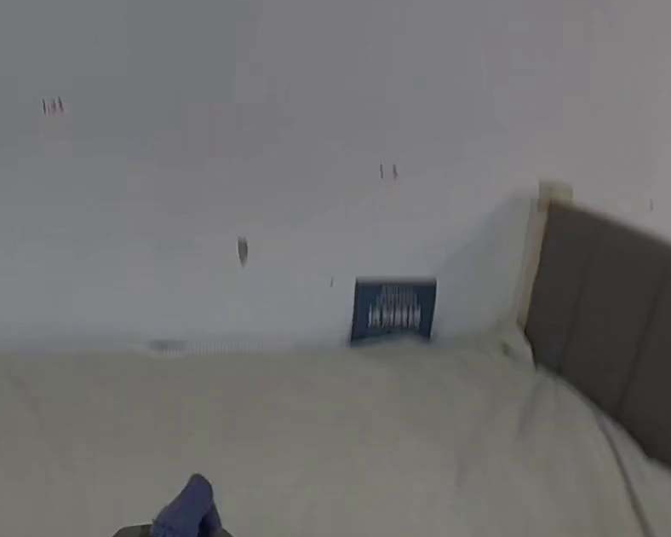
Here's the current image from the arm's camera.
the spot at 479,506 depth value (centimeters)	51.8
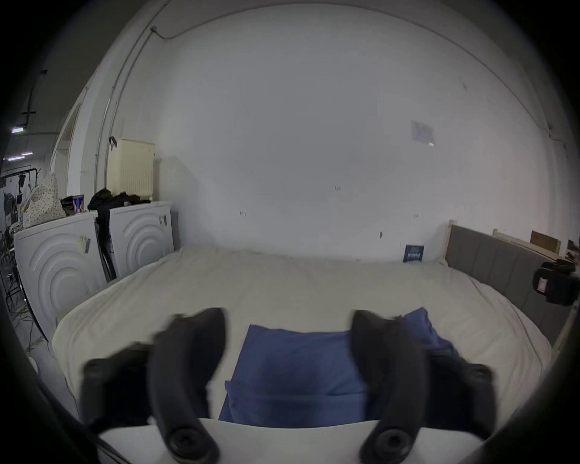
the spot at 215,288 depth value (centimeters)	72.3
